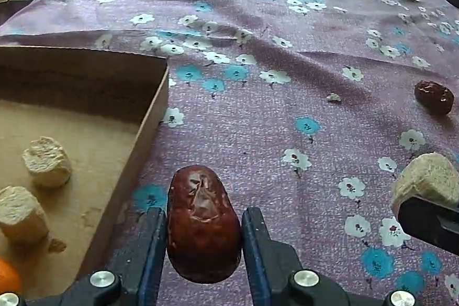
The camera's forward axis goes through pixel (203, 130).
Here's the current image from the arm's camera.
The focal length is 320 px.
Compute the position of the red date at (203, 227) relative to the camera in centimetres. Axis convention: x forward, y right, z up.
=> [10.8, 0.0, -3.3]
